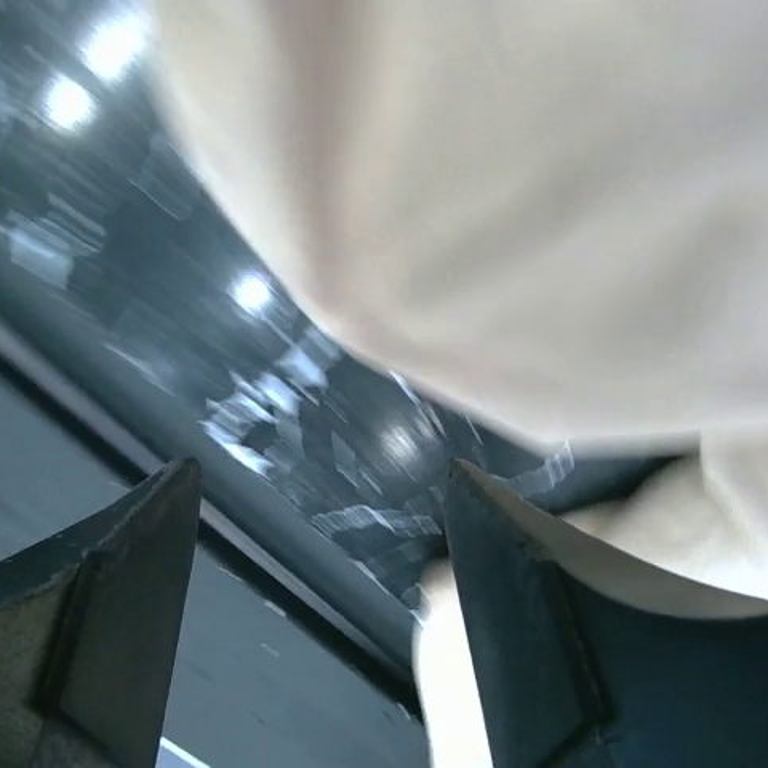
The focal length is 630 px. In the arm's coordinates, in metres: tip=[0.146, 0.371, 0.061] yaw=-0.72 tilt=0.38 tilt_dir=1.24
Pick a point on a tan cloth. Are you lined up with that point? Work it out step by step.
Tan cloth: pixel (551, 208)
Spot straight below the gripper: (343, 370)
Offset right in the picture ≈ 0.053 m
Offset up in the picture ≈ 0.052 m
Picture right, in the arm's axes = (cos(yaw), sin(yaw)) = (cos(-0.72), sin(-0.72)) = (0.752, -0.659)
Picture up, in the arm's axes = (-sin(yaw), cos(yaw)) = (0.659, 0.752)
Move = offset right × picture right + offset up × picture up = 0.053 × (0.752, -0.659) + 0.052 × (0.659, 0.752) = (0.074, 0.004) m
Goal = tip + move = (0.146, 0.371) + (0.074, 0.004) = (0.220, 0.375) m
Length of the move = √(0.074² + 0.004²) = 0.074 m
Lined up (within 0.02 m)? 0.074 ≥ 0.02, so no
